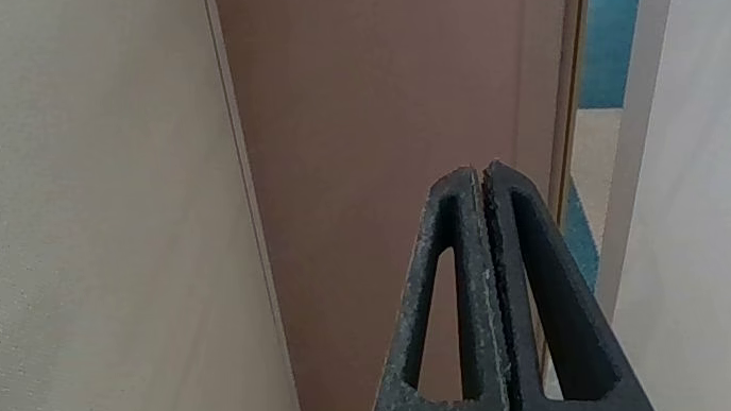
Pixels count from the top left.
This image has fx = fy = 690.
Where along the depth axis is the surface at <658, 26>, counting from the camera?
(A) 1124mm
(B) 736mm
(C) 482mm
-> C
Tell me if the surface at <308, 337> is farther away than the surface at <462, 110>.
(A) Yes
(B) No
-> A
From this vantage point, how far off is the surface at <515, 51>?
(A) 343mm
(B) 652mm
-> B
